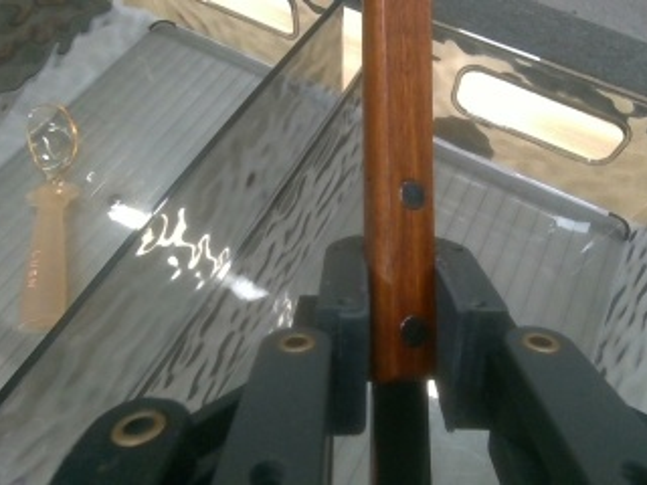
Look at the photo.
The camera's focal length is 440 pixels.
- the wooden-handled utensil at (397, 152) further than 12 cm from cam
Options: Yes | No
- No
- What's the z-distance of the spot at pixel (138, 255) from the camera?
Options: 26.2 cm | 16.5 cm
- 16.5 cm
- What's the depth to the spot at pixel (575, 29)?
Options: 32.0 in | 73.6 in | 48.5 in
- 48.5 in
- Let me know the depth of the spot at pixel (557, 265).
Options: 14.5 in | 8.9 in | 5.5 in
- 8.9 in
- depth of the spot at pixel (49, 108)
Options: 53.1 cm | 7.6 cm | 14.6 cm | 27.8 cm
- 27.8 cm
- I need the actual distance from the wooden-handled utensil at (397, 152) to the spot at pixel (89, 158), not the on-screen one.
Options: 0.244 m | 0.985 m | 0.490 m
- 0.244 m
